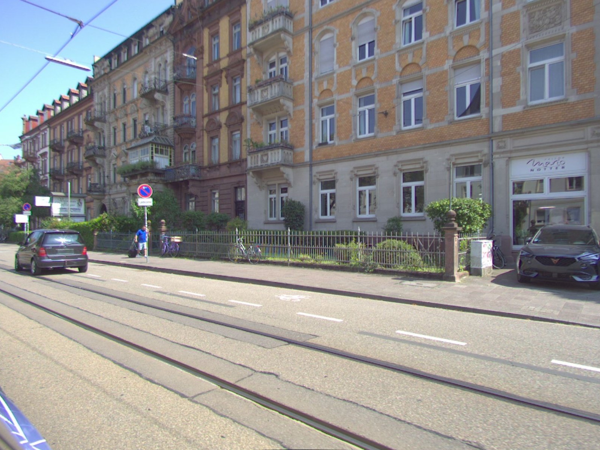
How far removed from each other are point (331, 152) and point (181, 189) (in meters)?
14.8

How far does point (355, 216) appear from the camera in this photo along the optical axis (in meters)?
19.1

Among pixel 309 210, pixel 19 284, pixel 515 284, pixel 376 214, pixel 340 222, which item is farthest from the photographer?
pixel 309 210

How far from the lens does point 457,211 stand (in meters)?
12.2

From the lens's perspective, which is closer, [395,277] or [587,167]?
[395,277]

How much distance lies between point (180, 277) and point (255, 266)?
2704 mm

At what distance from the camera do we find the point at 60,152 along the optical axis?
48681 mm

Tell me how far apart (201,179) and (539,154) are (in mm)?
21442

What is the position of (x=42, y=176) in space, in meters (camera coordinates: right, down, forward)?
(-36.34, -6.63, 53.10)

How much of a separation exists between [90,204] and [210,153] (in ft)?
72.9

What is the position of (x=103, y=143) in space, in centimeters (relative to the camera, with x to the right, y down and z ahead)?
(-2030, -818, 3891)

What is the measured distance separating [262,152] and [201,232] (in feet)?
21.6

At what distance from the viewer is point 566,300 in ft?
24.1

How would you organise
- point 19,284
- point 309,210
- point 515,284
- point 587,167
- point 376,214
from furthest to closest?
point 309,210 → point 376,214 → point 587,167 → point 19,284 → point 515,284

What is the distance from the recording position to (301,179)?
21.4 metres

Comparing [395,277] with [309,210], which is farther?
[309,210]

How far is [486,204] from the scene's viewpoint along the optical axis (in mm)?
12677

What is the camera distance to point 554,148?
44.3 feet

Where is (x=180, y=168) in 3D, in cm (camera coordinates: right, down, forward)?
(-895, -411, 2813)

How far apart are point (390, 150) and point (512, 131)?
521 centimetres

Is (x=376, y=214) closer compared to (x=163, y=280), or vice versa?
(x=163, y=280)

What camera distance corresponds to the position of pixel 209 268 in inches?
533

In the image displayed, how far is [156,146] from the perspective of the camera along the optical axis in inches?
1160
